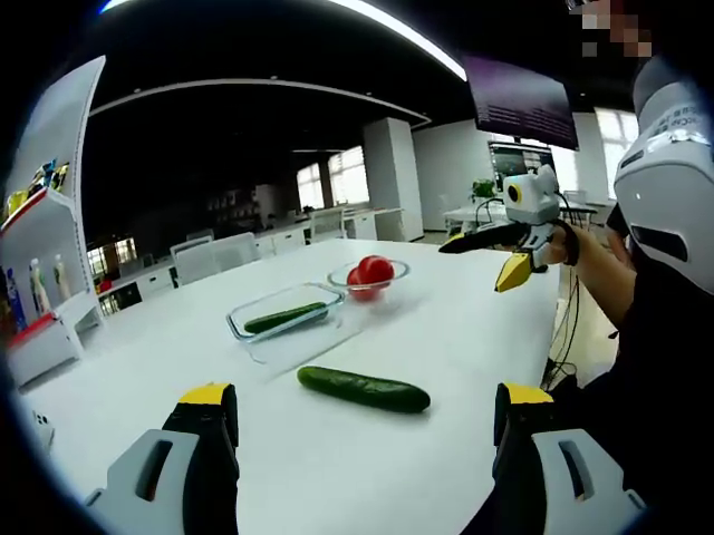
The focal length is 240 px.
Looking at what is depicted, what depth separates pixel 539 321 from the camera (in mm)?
306

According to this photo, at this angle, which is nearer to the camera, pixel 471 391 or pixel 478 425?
pixel 478 425

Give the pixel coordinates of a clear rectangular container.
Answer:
(281, 320)

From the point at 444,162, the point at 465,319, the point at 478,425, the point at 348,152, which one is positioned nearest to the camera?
the point at 478,425

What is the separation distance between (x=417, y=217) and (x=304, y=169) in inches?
100.44

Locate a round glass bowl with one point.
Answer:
(367, 279)

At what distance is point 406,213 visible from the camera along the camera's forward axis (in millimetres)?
4271

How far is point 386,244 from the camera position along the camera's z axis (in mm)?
1027

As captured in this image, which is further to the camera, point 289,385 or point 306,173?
point 306,173

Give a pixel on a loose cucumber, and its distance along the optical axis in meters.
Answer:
[363, 389], 0.223 meters

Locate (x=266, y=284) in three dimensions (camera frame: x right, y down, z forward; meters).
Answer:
(-0.312, 0.045, 0.701)

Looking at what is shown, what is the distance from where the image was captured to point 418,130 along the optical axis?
15.107 feet

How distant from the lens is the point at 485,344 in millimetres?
292

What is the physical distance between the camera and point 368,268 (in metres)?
0.415

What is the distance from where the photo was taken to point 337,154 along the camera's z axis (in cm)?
487.7

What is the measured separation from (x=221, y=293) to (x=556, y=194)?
0.878m

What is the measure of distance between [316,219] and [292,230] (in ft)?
1.034

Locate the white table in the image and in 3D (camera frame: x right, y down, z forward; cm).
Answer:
[469,334], at (15.9, 9.8, 32.3)

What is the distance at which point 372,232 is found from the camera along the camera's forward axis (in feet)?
10.988

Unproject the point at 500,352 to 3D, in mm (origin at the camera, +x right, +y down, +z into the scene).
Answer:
(184, 112, 267)

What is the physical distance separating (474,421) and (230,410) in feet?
0.703
